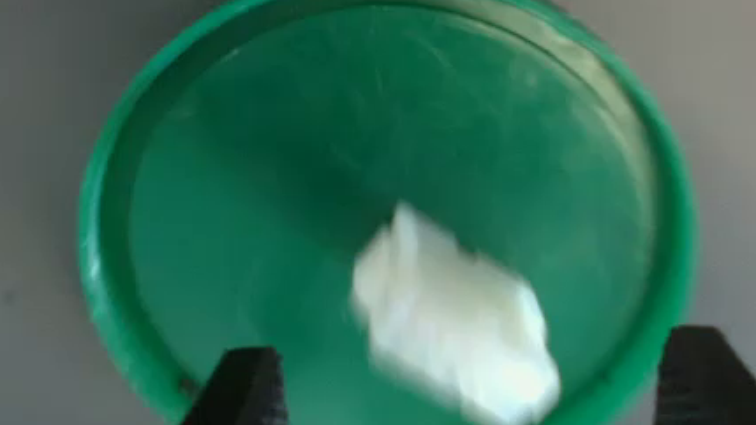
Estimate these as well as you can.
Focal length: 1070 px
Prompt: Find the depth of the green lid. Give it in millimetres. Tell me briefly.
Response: Roughly 148 millimeters.

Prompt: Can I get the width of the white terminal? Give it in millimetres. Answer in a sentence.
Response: I'd estimate 21 millimeters.

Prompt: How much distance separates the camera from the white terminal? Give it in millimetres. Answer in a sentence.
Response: It's roughly 149 millimeters from the lens.

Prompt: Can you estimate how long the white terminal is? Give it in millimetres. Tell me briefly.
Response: Probably 36 millimeters.

